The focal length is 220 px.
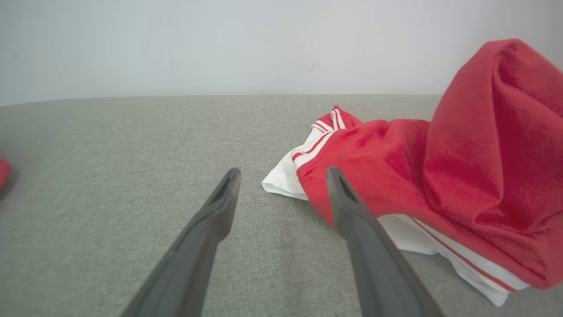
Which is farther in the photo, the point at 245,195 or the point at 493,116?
the point at 245,195

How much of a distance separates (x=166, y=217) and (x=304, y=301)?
12.4 cm

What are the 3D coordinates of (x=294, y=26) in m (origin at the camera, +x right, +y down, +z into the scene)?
(0.025, -0.297, 0.441)

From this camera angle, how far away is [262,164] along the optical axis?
225 millimetres

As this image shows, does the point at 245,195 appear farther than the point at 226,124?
No

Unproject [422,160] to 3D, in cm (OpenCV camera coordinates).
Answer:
(11.1, -0.6, 16.6)

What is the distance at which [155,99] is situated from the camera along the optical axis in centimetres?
32.8

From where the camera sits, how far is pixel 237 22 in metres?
0.417

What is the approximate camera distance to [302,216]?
0.185 metres

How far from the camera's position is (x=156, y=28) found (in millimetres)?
397

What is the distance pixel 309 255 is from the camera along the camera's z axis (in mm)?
162

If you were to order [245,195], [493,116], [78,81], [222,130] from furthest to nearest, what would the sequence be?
[78,81]
[222,130]
[245,195]
[493,116]

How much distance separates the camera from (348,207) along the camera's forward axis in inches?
3.22

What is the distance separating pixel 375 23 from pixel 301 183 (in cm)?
48.6

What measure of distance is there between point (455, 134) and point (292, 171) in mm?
120

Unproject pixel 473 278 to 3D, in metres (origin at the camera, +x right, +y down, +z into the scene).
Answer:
(0.147, 0.084, 0.155)

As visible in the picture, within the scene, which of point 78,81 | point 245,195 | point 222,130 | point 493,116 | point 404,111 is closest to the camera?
point 493,116

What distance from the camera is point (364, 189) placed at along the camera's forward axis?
155 mm

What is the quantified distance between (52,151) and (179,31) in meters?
0.316

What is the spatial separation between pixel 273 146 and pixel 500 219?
0.197 metres

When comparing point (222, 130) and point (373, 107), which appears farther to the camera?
point (373, 107)

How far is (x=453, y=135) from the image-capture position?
0.464 ft

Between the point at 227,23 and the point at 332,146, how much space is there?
38.4 centimetres
